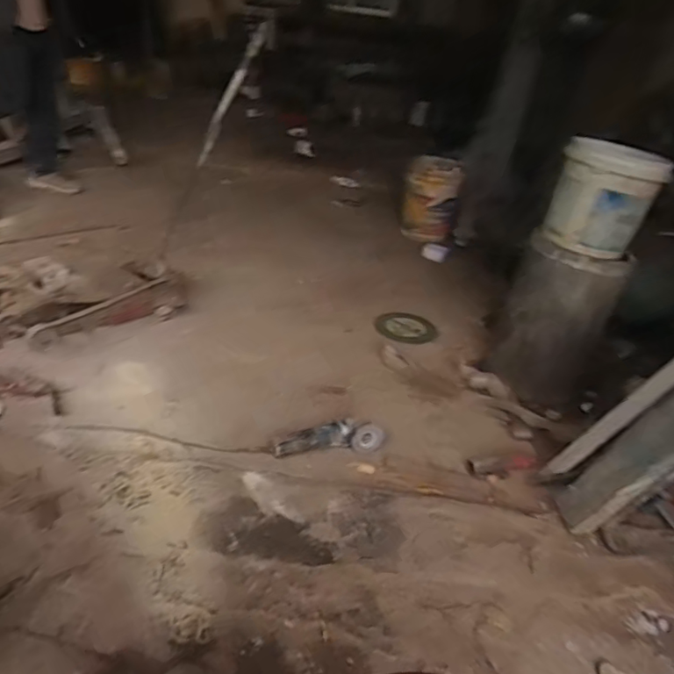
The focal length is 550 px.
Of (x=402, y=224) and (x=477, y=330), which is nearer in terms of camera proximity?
(x=477, y=330)

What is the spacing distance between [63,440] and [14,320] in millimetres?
554

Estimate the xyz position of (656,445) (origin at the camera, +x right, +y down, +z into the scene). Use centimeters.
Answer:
(68.9, 23.5, 120.7)

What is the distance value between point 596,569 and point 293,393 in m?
0.869

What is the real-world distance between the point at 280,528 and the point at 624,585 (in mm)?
739

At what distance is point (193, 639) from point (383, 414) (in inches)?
29.39

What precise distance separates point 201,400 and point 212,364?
20.2cm

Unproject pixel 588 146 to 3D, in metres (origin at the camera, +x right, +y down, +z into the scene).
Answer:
(0.648, -0.490, 1.445)

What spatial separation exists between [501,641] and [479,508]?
1.006 feet

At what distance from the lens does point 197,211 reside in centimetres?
242.4

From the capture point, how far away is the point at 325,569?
1.116m

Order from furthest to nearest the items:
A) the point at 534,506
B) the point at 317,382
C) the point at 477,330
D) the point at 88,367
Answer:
the point at 477,330, the point at 317,382, the point at 88,367, the point at 534,506

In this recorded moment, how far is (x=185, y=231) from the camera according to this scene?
2.432m

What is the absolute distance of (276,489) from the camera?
1.284 meters

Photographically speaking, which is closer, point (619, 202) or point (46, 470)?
point (46, 470)

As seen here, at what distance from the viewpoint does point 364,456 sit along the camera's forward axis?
1.413m

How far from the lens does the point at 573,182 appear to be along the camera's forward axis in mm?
1478

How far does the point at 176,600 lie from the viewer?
102.3 centimetres

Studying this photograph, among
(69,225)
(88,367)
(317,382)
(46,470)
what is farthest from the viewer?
(69,225)

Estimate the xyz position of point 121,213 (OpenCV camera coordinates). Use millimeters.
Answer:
(-1035, -591, 2612)

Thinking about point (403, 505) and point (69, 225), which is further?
point (69, 225)

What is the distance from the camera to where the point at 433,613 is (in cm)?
105.7

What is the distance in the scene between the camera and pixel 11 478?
1198 millimetres
